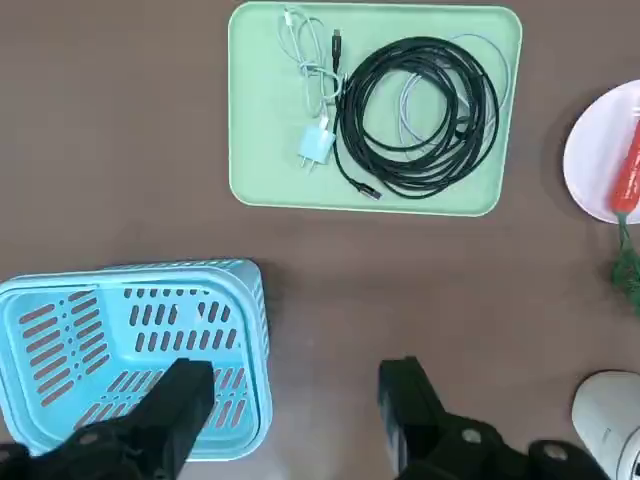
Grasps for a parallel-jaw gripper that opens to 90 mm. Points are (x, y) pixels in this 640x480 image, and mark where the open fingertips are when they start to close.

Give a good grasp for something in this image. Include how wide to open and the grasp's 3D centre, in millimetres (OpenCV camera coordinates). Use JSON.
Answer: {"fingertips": [[419, 136], [447, 194]], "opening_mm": 90, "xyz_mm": [152, -108, 530]}

